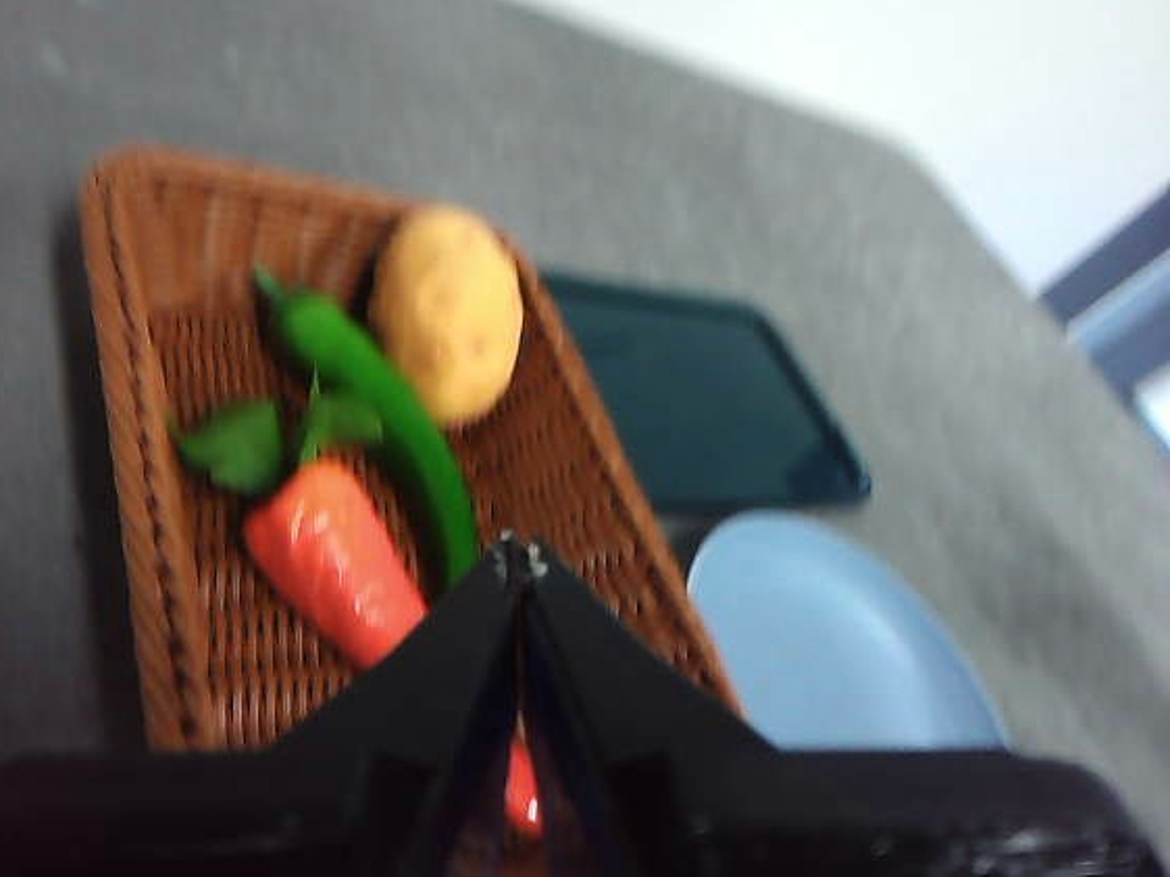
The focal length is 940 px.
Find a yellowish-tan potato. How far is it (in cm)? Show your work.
Pixel: (446, 311)
Opposite edges: (396, 227), (507, 385)
Size in the image = √((507 − 396)² + (385 − 227)²) = 193 px
Real size ≈ 8.1 cm
Depth = focal length × real size / size in the image = 940 × 8.1 / 193 = 39.5 cm
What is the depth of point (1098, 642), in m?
0.631
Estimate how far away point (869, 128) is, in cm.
110.6
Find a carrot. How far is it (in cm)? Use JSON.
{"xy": [332, 557], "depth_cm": 30.4}
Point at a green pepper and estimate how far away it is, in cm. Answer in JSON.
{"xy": [382, 413], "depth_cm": 36.5}
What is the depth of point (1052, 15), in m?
1.041
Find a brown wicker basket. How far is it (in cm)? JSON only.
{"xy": [130, 398], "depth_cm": 28.4}
